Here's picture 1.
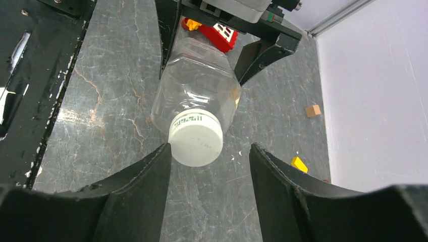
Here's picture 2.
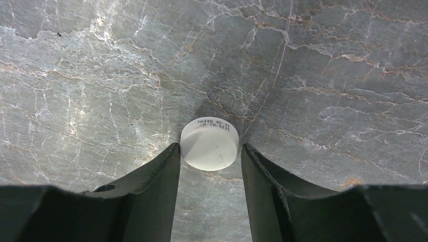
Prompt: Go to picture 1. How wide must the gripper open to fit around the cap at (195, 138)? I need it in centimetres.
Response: 3.8

